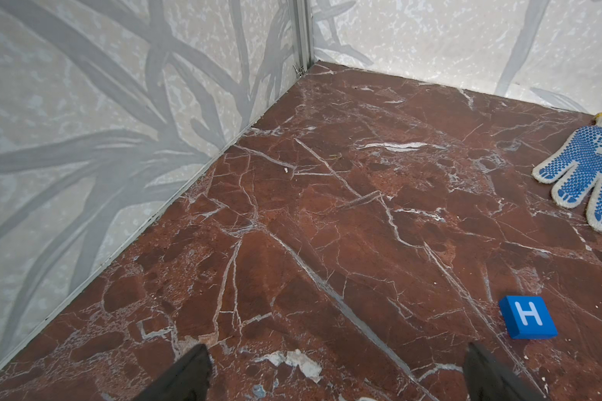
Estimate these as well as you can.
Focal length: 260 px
(1) Would lifting the blue cube at (529, 323) straight up in the picture leave it on the left side of the image?
Solution: no
(2) Which way should the camera turn, right or left, for the blue cube at (529, 323) to still be visible after whatever is at the centre of the current view has left the frame?
Solution: right
